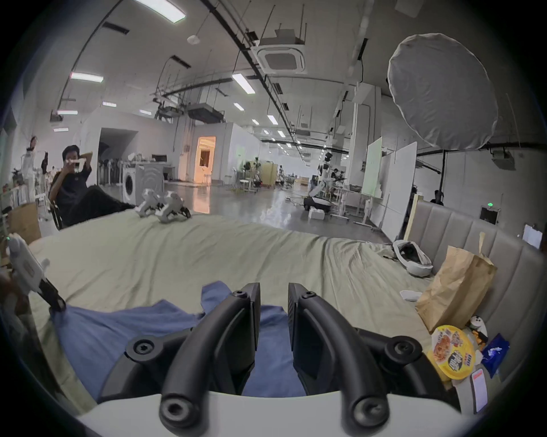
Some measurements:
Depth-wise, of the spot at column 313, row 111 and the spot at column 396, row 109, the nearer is the spot at column 396, row 109.
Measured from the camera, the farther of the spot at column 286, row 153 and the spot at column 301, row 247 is the spot at column 286, row 153.
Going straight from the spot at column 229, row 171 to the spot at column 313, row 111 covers 4.77 m.
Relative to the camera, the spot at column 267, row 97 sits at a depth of 5.59 m.
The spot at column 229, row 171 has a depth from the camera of 6.85 m.
